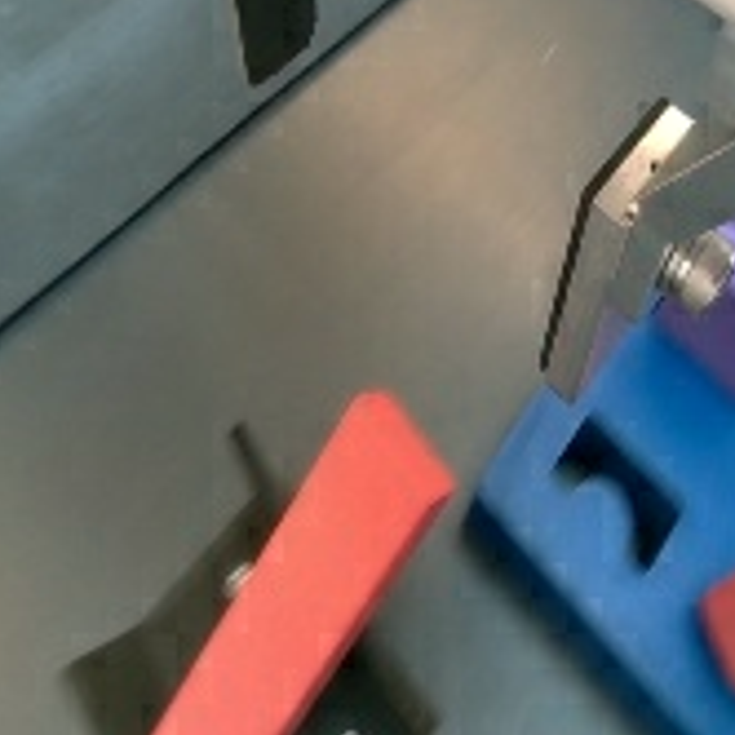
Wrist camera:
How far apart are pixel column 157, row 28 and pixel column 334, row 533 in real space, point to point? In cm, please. 26.4 centimeters.
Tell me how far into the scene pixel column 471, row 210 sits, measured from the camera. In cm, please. 41.1 centimeters.
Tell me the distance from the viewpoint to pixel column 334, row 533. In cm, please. 25.5 centimeters.
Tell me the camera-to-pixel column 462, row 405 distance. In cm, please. 37.3 centimeters.
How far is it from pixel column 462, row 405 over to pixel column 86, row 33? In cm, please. 26.1 centimeters.
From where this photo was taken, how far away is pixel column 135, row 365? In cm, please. 38.2 centimeters.
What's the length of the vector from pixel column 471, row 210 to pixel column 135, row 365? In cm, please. 20.5 centimeters.
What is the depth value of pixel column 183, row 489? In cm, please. 36.1 centimeters.
